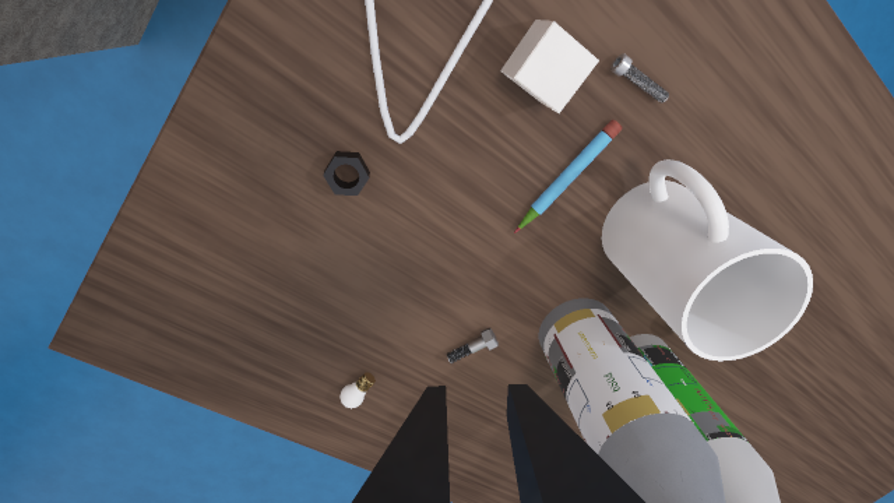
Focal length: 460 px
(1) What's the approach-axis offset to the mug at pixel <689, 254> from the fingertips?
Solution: About 0.128 m.
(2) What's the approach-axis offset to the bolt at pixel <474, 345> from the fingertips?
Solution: About 0.207 m.
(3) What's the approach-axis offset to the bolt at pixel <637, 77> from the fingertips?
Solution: About 0.199 m.
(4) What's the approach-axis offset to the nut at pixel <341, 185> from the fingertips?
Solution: About 0.187 m.
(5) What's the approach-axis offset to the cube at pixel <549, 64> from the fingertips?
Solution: About 0.166 m.
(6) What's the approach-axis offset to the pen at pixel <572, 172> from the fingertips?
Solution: About 0.202 m.
